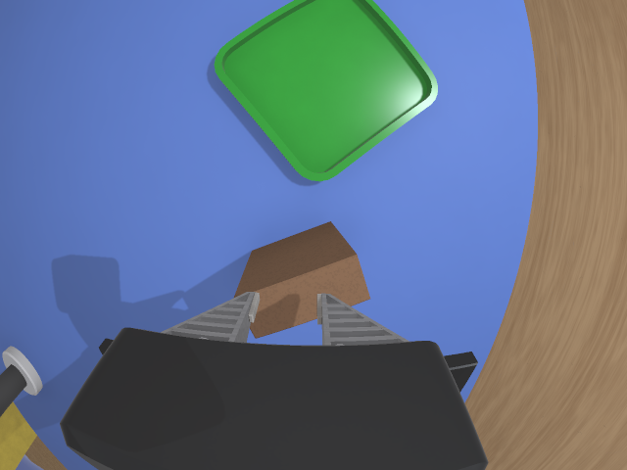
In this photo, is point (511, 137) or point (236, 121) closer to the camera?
point (236, 121)

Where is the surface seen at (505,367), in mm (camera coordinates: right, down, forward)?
(473, 328, 492)

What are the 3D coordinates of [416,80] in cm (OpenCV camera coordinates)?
(8.3, -12.5, 18.2)

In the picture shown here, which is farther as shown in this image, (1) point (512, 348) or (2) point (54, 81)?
(1) point (512, 348)

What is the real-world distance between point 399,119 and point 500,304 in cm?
23.3

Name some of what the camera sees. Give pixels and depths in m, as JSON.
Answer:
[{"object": "tray", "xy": [326, 80], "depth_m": 0.177}, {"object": "box", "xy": [301, 278], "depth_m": 0.129}]

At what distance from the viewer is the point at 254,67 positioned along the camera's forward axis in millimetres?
170

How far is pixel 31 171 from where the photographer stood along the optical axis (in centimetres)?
16.3

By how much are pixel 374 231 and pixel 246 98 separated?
0.463 ft

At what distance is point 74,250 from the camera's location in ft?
0.622

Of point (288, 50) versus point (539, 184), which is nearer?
point (288, 50)

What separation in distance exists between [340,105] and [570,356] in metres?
0.595

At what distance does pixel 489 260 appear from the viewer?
234mm

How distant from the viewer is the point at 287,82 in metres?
0.175

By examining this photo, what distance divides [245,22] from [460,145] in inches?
8.13

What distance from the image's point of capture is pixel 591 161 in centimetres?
29.4

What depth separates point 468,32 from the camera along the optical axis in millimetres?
175

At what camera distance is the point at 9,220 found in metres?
0.169
